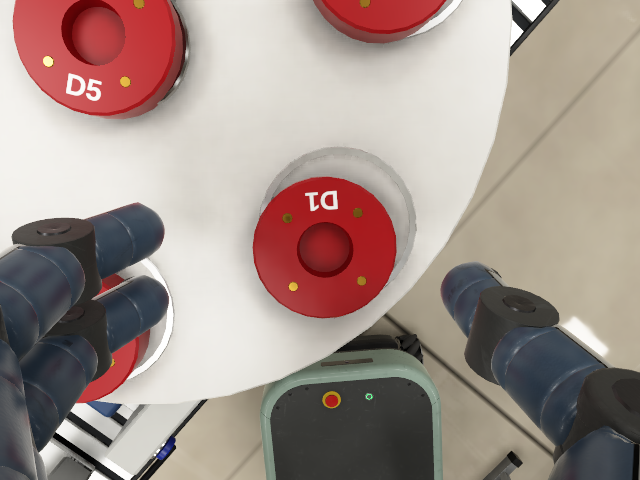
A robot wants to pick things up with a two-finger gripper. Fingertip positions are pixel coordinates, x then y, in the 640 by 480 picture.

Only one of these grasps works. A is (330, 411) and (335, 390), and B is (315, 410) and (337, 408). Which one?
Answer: A

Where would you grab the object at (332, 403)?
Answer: [[320, 401], [342, 399]]

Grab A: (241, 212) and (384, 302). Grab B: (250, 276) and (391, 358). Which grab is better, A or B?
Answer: A

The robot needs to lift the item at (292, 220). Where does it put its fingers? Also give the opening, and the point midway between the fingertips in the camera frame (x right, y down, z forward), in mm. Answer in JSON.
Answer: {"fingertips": [[231, 266], [417, 222]], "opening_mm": 78, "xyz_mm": [2, 2, 174]}

